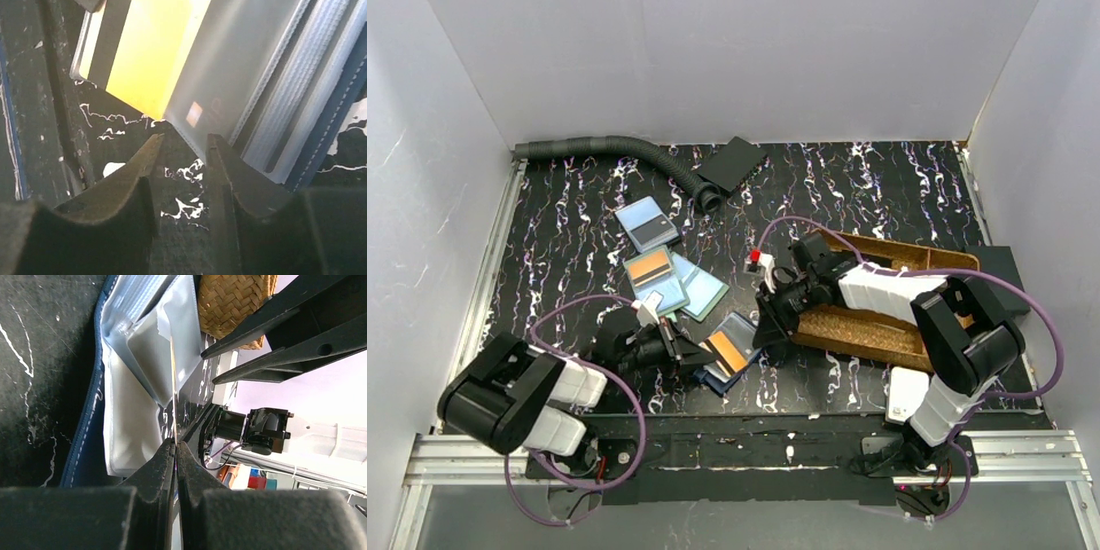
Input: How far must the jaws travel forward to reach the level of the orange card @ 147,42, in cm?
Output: 4.6
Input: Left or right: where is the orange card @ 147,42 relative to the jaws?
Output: left
